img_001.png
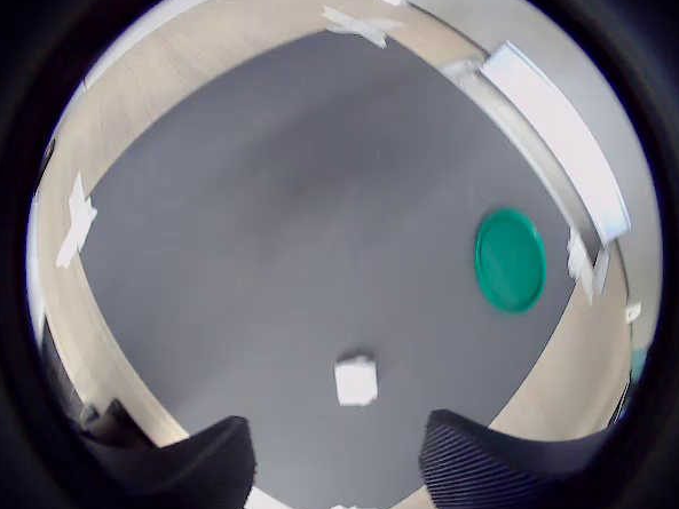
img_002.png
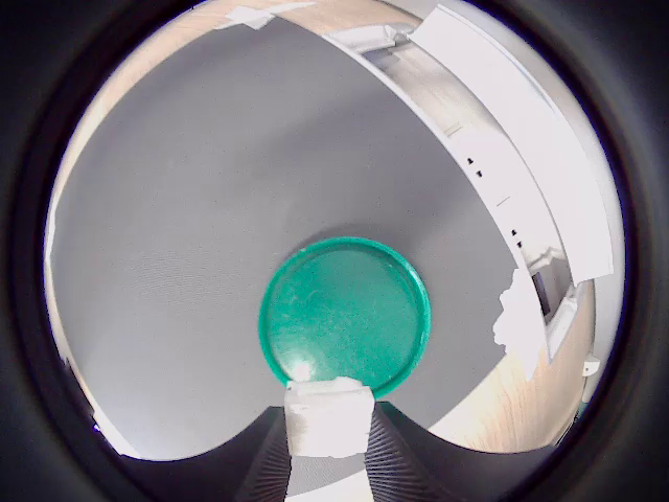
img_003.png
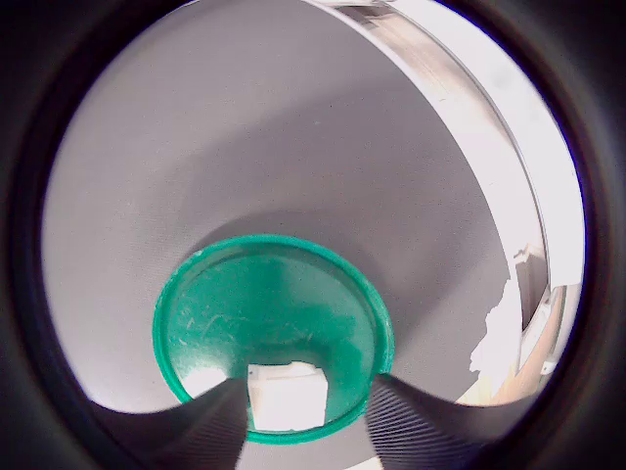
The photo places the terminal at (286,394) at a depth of 70 mm.
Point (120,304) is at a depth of 74 mm.
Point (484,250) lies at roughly 100 mm from the camera.
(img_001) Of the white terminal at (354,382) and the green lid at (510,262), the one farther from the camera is the green lid.
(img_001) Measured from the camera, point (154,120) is 206 mm away.
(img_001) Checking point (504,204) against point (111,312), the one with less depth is point (111,312).
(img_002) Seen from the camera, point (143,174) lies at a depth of 134 mm.
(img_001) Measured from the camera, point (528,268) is 232 mm away.
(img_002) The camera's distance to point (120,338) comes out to 125 mm.
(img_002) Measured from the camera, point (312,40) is 156 mm away.
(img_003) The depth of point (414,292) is 94 mm.
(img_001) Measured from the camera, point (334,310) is 202 mm away.
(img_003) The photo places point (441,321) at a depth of 96 mm.
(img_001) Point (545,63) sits 208 mm from the camera.
